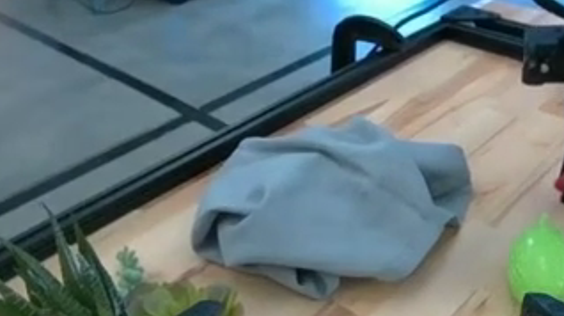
Between the grey cloth and the potted plant, which is at greater depth?
=> The grey cloth.
How wide should I open the fingers to get around the grey cloth?
=> 18.2 centimeters.
Judging from the image, how far is the potted plant at (x=87, y=311) from the grey cloth at (x=332, y=201)?
=> 20.0 centimeters.
